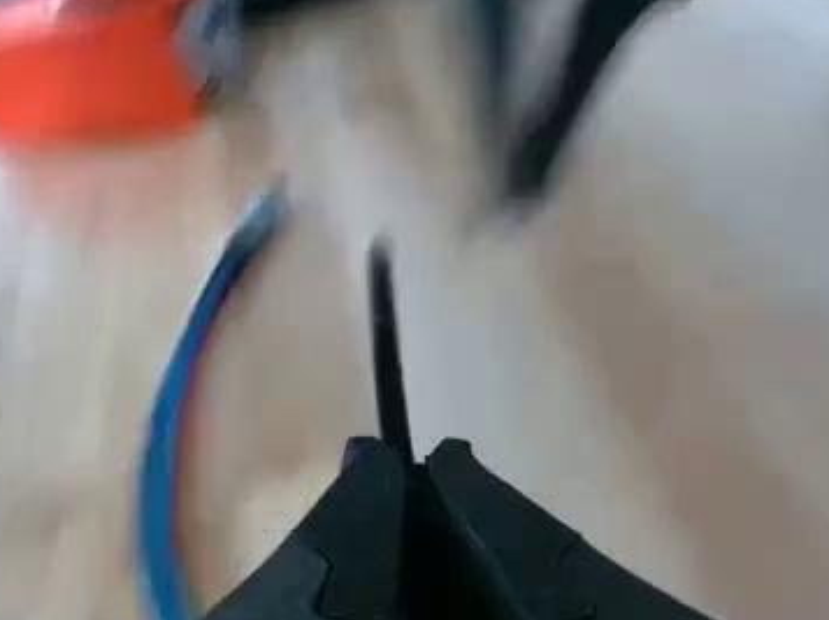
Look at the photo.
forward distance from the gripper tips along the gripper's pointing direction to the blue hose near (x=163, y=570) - 6.7 centimetres
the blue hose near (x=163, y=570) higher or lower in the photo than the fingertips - lower
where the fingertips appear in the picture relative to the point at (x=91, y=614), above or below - above
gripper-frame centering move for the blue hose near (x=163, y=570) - left by 5.7 centimetres; down by 6.7 centimetres
